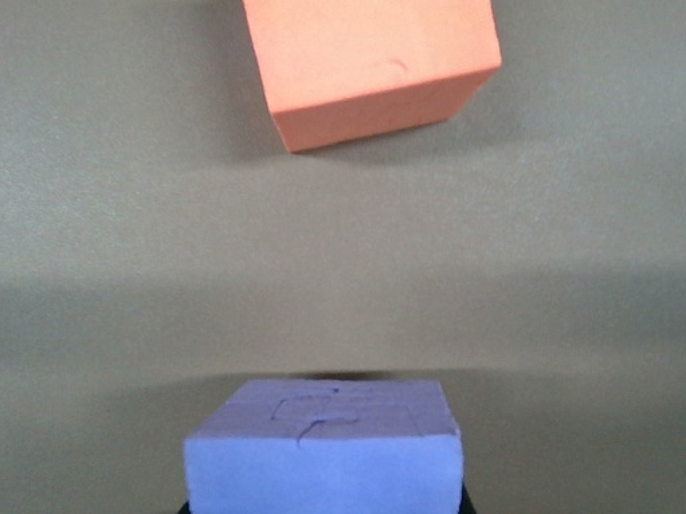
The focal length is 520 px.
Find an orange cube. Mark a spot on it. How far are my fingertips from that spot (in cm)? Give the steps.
Where the fingertips would meet: at (336, 501), depth ~ 16.4 cm
Orange cube: at (367, 57), depth ~ 13.0 cm
Ahead = object depth - fingertip depth = 13.0 - 16.4 = -3.4 cm
Right of the fingertips ~ 1.0 cm
Down from the fingertips ~ -12.5 cm
Distance = sqrt(ahead**2 + right**2 + down**2) = sqrt((-3.4)**2 + 1.0**2 + (-12.5)**2) = 13.0 cm
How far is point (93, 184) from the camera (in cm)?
18.6
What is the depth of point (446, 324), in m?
0.200
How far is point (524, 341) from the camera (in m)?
0.202
